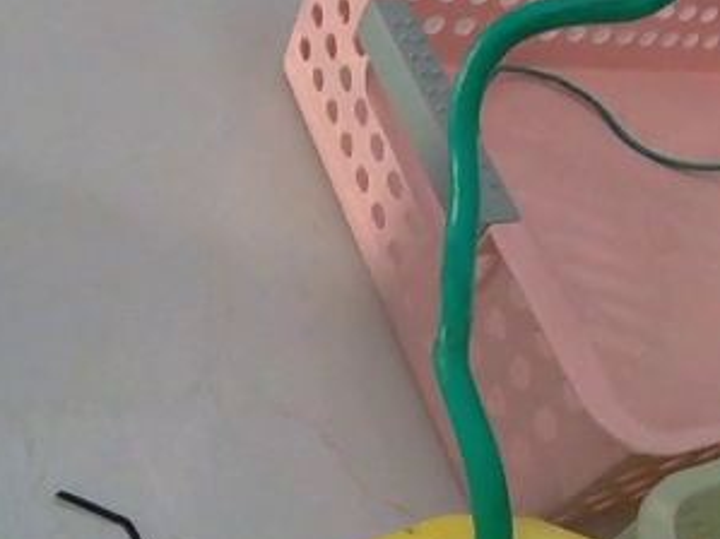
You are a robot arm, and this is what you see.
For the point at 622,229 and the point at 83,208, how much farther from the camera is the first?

About 7.4cm

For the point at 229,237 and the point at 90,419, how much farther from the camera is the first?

About 4.9cm

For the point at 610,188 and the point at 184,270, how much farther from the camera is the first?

About 8.8cm

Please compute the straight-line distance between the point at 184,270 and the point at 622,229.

About 17.2cm

